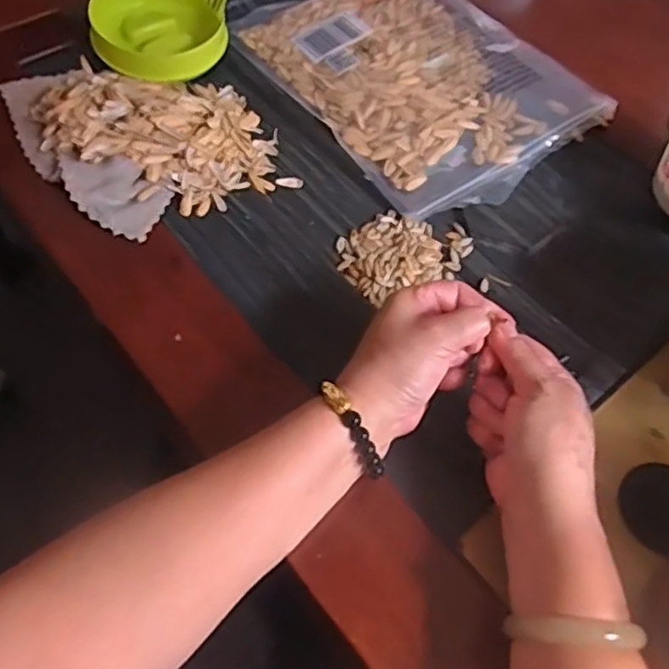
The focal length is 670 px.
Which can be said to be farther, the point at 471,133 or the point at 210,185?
the point at 471,133

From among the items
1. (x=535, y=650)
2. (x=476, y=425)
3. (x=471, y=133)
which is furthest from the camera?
(x=471, y=133)

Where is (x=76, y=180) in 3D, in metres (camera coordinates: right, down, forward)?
(-0.200, -0.120, 0.511)

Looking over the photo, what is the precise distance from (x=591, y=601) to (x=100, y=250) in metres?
0.383

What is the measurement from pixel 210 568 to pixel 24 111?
1.423ft

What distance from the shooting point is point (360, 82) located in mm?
610

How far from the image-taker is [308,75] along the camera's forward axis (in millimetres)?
619

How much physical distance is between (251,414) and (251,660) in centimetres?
16.1

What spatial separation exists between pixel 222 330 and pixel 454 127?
0.291m

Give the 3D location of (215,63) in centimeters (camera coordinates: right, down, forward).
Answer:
(-11.3, -25.9, 62.8)

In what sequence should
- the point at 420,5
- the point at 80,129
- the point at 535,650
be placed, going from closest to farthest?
1. the point at 535,650
2. the point at 80,129
3. the point at 420,5

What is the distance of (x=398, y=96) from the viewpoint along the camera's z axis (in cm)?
60.3

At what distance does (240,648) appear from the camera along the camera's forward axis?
0.447 meters

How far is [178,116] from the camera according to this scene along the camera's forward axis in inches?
21.70

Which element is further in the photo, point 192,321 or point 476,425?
point 192,321

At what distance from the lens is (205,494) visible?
1.105 feet

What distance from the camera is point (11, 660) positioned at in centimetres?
28.1

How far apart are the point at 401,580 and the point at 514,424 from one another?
0.364ft

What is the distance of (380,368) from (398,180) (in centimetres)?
24.0

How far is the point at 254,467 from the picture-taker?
0.350m

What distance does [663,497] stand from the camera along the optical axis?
1.390 feet

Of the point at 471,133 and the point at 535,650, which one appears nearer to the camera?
the point at 535,650

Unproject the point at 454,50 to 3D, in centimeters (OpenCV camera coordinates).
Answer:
(11.4, -27.2, 63.2)
